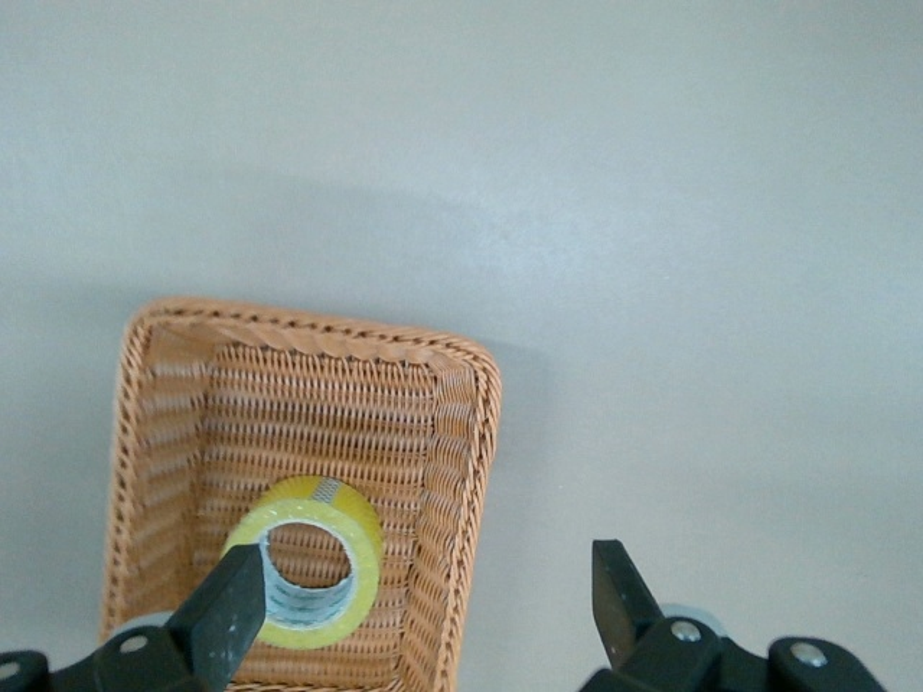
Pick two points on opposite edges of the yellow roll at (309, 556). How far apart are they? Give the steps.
True size ≈ 11.6 cm
Edges: (280, 483), (342, 637)
Apparent size = √((342 - 280)² + (637 - 483)²) = 166 px
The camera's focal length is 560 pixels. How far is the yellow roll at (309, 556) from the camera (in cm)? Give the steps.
Distance from the camera = focal length · true size / apparent size = 560 · 11.6 / 166 = 39.1 cm
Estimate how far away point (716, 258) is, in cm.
42.6
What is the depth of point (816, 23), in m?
0.408
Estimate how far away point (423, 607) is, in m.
0.417
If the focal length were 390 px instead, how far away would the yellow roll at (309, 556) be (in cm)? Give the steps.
Distance from the camera = focal length · true size / apparent size = 390 · 11.6 / 166 = 27.3 cm
